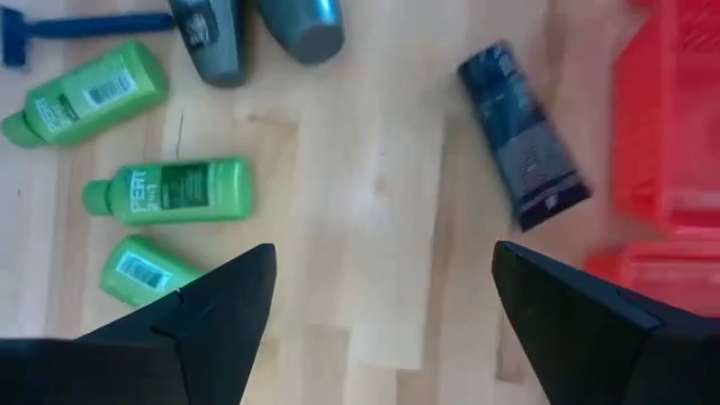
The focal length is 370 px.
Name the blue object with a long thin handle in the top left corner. A razor.
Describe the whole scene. A wooden tabletop holds three green bottles on the left, with a blue razor and two grey bottles along the top edge. A dark tube lies on the right side, next to red plastic baskets. Two black gripper fingers reach in from the bottom corners.
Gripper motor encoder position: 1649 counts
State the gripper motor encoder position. The gripper motor encoder position is 1649 counts.
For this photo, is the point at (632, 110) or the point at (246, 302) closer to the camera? the point at (246, 302)
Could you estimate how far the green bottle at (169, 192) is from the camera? 8.1 inches
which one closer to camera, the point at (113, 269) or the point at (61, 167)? the point at (113, 269)
